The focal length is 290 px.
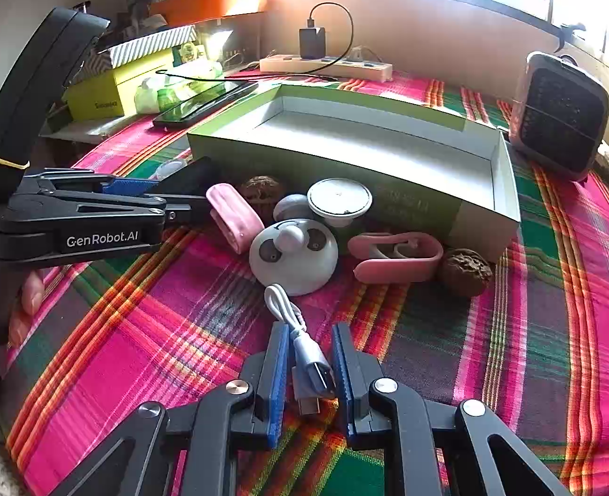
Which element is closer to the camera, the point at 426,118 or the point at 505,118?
the point at 426,118

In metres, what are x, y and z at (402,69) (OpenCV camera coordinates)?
(0.210, -0.388, 0.518)

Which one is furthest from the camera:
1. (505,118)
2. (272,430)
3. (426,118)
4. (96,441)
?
(505,118)

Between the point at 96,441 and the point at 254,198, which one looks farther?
the point at 254,198

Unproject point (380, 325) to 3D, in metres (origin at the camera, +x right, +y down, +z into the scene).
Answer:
(0.036, 0.037, 0.131)

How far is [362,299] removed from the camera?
14.2 cm

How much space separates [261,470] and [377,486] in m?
0.046

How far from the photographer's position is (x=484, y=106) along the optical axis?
15.18 inches

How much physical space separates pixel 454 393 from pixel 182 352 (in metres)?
0.127

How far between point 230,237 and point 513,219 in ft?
0.518

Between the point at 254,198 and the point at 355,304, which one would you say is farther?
the point at 254,198

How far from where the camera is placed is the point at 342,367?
8.6 cm

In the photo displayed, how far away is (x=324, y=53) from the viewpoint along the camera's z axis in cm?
48.1

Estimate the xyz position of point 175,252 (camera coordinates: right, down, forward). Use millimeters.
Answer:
(-80, 2, 168)

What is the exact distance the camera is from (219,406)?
0.219 ft

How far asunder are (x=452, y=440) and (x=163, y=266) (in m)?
0.167

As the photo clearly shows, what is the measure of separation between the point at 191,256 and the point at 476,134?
0.265 m

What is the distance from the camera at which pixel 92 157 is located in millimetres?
295

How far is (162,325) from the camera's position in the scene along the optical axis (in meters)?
0.133

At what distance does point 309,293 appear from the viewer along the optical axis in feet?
0.476

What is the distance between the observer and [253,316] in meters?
0.137

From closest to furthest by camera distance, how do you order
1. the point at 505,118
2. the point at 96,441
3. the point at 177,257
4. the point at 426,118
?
the point at 96,441, the point at 177,257, the point at 426,118, the point at 505,118

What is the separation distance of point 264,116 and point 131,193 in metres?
0.172
